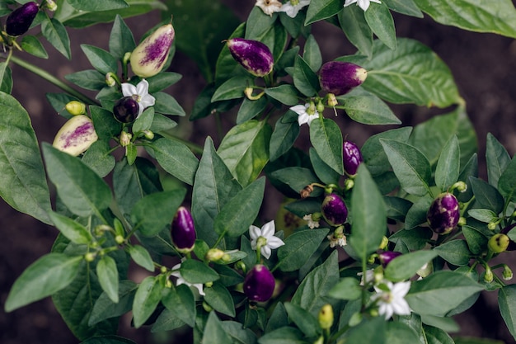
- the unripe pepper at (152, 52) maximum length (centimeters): 3.4
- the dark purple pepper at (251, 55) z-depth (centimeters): 46.4
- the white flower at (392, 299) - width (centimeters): 1.8
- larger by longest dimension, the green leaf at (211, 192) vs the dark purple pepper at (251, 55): green leaf
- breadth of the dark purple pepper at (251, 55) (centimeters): 1.6
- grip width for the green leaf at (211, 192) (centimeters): 2.3
